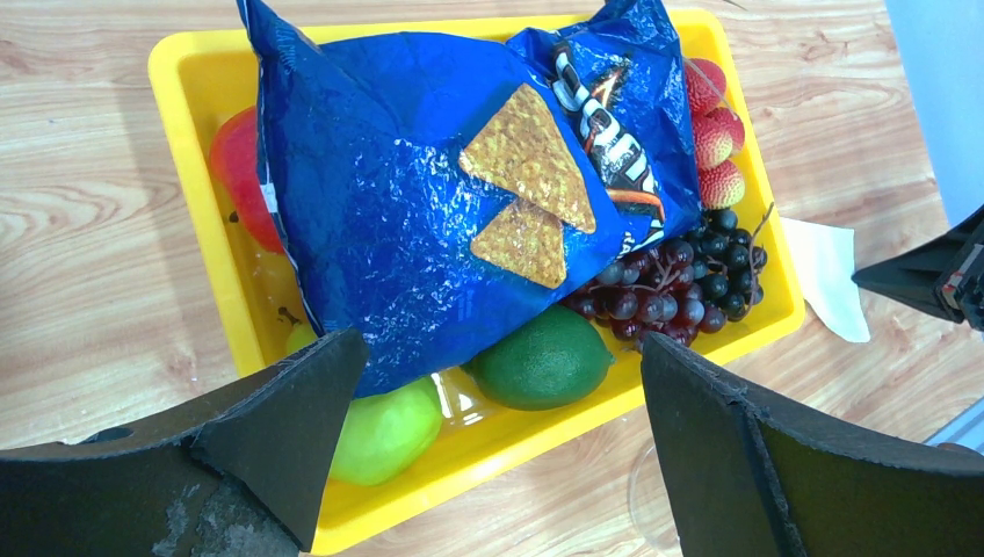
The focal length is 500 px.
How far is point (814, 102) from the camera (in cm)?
51.0
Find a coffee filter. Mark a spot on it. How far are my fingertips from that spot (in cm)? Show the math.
Where the fingertips would meet: at (496, 342), depth ≈ 14.9 cm
Coffee filter: at (824, 273), depth ≈ 48.4 cm
Forward = object depth - fingertip depth = 48.4 - 14.9 = 33.5 cm
Right of the fingertips ≈ 31.6 cm
Down from the fingertips ≈ -2.7 cm
Distance = √(forward² + right² + down²) = √(33.5² + 31.6² + (-2.7)²) = 46.1 cm
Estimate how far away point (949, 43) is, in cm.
60.1
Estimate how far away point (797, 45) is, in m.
0.510
